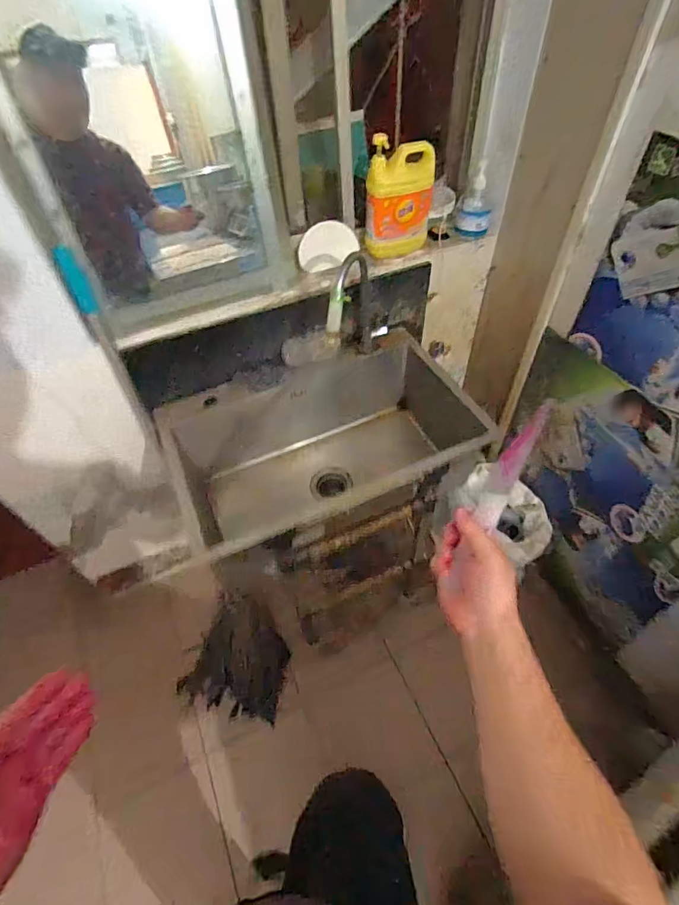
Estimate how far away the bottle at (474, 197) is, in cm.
112.4
